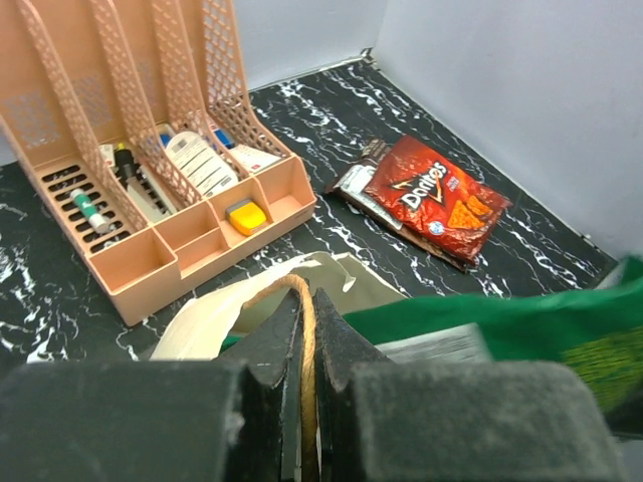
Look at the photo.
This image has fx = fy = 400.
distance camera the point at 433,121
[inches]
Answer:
About 34.4 in
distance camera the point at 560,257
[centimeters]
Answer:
About 70.0 cm
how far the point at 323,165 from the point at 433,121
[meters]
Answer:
About 0.312 m
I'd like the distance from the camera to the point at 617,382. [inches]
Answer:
About 6.0 in
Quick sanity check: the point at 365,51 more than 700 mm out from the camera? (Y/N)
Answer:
Y
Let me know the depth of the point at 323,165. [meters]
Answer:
About 0.735 m
